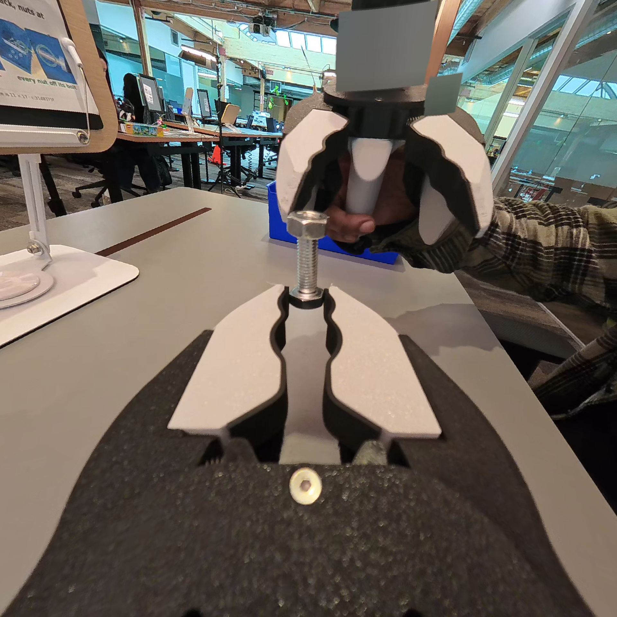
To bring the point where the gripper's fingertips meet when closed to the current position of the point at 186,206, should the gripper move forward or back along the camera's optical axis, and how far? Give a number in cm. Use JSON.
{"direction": "forward", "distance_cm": 49.4}

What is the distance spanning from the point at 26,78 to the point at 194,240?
262mm

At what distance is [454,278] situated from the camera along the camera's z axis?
20.63 inches

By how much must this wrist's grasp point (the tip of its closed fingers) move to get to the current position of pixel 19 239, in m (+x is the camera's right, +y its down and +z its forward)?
(-0.430, -0.093, 0.242)

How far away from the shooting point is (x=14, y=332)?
0.241 meters

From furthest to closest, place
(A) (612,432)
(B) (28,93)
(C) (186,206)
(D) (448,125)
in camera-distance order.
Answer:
(C) (186,206) > (A) (612,432) > (B) (28,93) > (D) (448,125)

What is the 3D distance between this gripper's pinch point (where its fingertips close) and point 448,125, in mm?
123

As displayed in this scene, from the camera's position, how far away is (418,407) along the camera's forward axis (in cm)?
6.9

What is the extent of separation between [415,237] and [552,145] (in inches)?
164.16

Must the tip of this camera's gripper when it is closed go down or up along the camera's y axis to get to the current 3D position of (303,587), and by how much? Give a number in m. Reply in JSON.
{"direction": "down", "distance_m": 0.051}

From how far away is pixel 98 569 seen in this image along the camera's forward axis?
0.129 ft

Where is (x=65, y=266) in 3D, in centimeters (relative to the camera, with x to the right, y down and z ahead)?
(-32.0, -5.5, 34.1)

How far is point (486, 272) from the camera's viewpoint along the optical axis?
328 millimetres

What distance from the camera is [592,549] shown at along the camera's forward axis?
0.172m

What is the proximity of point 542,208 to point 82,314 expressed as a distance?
537 mm

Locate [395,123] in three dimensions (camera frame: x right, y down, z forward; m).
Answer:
(0.055, -0.117, 0.164)

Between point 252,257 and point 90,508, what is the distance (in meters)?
0.435

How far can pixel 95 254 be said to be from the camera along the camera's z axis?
1.232 ft

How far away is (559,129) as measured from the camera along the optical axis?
2.874 meters

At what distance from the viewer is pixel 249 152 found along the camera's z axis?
4896 mm

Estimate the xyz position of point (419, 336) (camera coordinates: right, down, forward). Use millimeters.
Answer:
(147, 37, 341)

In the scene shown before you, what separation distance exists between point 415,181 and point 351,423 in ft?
0.552

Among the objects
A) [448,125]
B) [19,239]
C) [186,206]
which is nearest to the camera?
[448,125]

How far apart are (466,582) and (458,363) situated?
310mm

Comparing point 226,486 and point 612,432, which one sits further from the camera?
point 612,432

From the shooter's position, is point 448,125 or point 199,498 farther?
point 448,125
